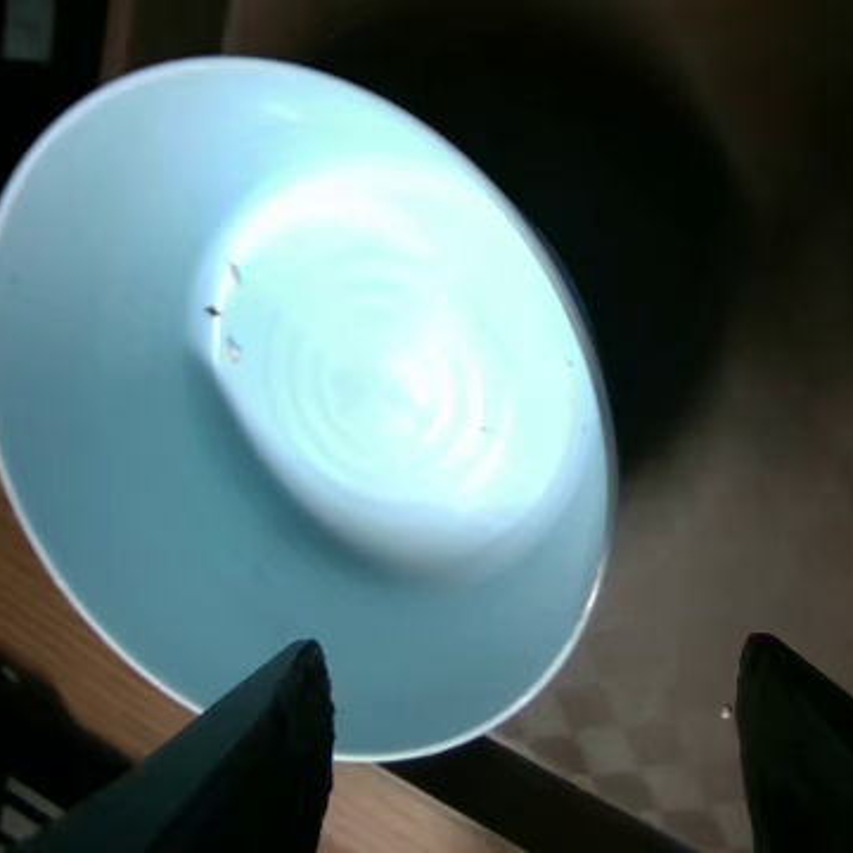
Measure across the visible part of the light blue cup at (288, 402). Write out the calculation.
True size: about 11.5 cm
Opposite edges: (34, 148), (555, 669)
Size in the image = sqrt((555 - 34)^2 + (669 - 148)^2) = 737 px
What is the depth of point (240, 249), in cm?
16.2
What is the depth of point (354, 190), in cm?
15.2
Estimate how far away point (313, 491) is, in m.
0.18
